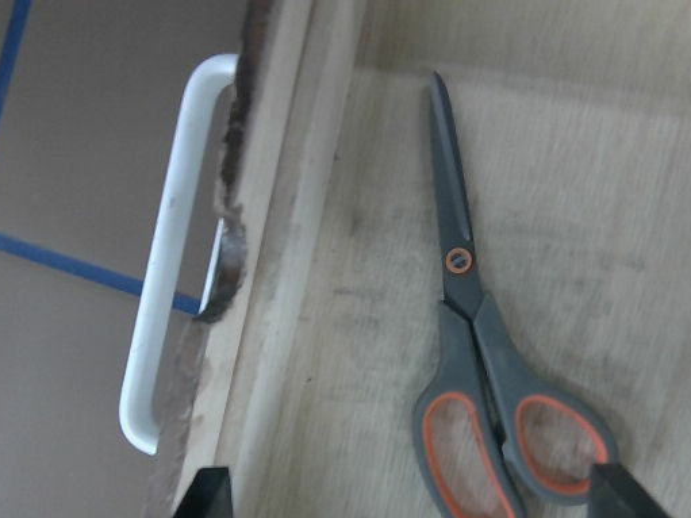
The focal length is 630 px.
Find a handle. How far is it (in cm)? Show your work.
Position in the image: (214, 73)
Opposite edges: (133, 443), (214, 55)
Apparent size = √((214 − 133)² + (443 − 55)²) = 396 px
Real size ≈ 15.8 cm
Distance = focal length × real size / apparent size = 630 × 15.8 / 396 = 25.1 cm
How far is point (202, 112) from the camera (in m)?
0.254
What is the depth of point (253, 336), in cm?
24.4
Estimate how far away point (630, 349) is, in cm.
25.3
